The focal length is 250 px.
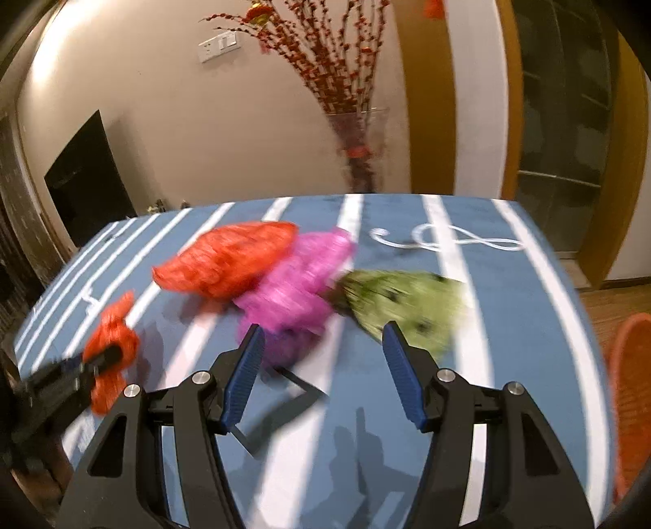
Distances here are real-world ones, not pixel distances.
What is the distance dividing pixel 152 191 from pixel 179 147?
0.352 m

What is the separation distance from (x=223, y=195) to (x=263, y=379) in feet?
3.229

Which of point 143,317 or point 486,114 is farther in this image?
point 486,114

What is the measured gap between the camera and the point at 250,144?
835mm

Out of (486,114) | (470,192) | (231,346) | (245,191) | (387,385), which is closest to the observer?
(387,385)

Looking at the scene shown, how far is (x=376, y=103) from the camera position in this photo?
66.5 cm

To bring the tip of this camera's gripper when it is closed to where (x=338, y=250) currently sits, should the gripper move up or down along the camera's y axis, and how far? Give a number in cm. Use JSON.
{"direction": "up", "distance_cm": 4.8}

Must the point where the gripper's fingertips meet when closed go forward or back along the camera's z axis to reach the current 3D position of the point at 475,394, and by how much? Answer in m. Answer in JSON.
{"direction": "back", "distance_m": 0.064}

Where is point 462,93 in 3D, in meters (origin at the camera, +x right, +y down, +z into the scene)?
(0.436, -0.541, 0.567)

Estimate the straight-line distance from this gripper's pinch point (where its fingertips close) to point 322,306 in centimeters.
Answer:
6.2

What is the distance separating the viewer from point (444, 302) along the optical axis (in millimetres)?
204

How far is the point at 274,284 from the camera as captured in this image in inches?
7.49

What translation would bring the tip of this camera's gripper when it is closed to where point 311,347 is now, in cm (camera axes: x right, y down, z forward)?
(-1.3, 3.6, 8.1)

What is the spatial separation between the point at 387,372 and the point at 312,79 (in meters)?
0.471

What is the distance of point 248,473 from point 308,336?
0.123 meters

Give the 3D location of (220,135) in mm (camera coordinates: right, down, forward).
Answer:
(-405, -500, 821)

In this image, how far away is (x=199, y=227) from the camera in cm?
43.9

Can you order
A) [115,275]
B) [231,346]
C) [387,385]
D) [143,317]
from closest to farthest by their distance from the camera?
[387,385] → [231,346] → [143,317] → [115,275]

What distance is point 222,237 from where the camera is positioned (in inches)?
10.31

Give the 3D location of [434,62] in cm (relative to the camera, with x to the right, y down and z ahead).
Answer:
(32.8, -60.5, 51.5)

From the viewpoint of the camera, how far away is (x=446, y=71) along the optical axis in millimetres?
524

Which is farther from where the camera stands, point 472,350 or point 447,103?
point 447,103

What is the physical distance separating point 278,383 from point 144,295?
264 millimetres

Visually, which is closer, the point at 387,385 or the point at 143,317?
the point at 387,385

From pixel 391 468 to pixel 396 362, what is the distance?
0.332 feet

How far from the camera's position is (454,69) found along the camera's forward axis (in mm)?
519

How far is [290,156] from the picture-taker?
849 mm
